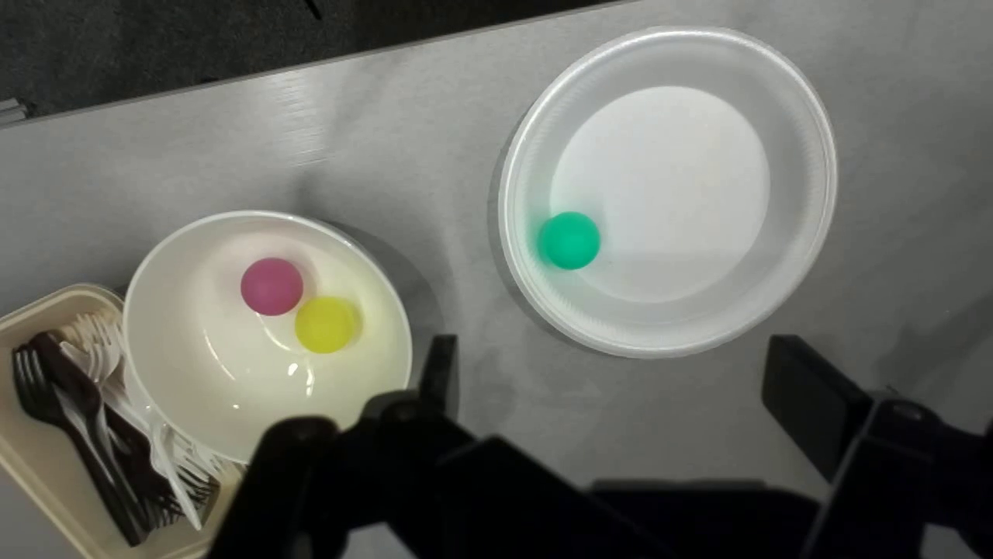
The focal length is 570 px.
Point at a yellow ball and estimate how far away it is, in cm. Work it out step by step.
Location: (326, 315)
Endpoints: (295, 324), (358, 324)
Apparent span = 358 - 295 = 63 px
True span ≈ 4.2 cm
Distance = focal length · true span / apparent span = 570 · 4.2 / 63 = 38.0 cm
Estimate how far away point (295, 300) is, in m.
0.385
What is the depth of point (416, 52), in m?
0.372
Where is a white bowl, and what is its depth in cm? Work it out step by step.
Location: (673, 142)
Endpoints: (501, 188), (834, 197)
Apparent span = √((834 - 501)² + (197 - 188)²) = 333 px
True span ≈ 22.2 cm
Distance = focal length · true span / apparent span = 570 · 22.2 / 333 = 38.0 cm
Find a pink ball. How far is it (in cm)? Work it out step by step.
Location: (270, 280)
Endpoints: (271, 258), (271, 315)
Apparent span = 315 - 258 = 57 px
True span ≈ 3.8 cm
Distance = focal length · true span / apparent span = 570 · 3.8 / 57 = 38.0 cm
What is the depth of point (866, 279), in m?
0.424
